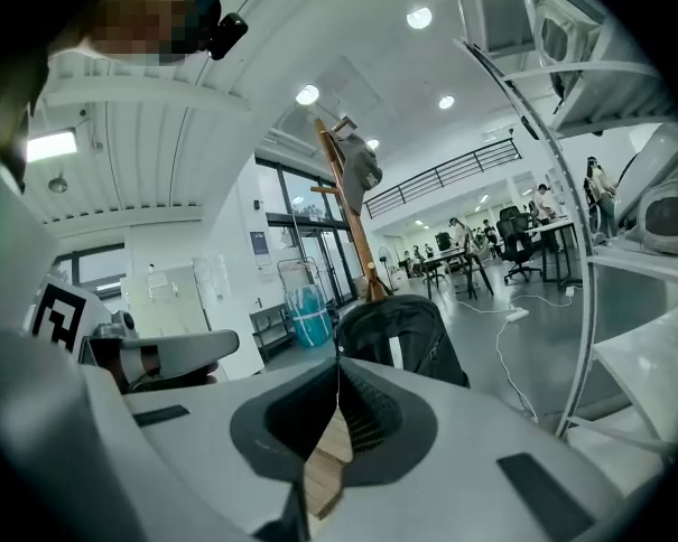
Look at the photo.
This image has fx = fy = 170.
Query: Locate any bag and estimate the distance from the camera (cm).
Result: (408,330), 34 centimetres
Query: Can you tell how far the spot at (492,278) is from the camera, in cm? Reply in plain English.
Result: About 250 centimetres from the camera.
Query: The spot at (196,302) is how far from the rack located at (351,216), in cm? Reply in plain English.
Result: 221 centimetres
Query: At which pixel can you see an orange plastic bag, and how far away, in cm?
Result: This photo doesn't show any orange plastic bag.
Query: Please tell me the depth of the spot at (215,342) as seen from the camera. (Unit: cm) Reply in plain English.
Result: The camera is 12 centimetres from the spot at (215,342).
